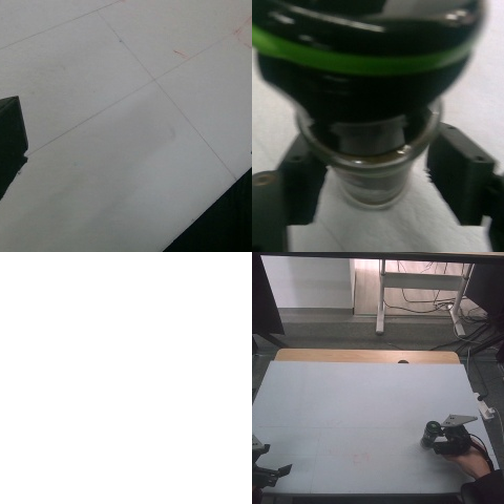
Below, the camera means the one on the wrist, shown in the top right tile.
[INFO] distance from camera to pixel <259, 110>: 15.6 cm
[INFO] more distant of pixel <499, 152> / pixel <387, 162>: pixel <499, 152>
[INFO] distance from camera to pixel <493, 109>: 15.8 cm
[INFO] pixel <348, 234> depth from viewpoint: 12.2 cm
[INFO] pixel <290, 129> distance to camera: 15.0 cm
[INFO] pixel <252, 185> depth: 5.9 cm
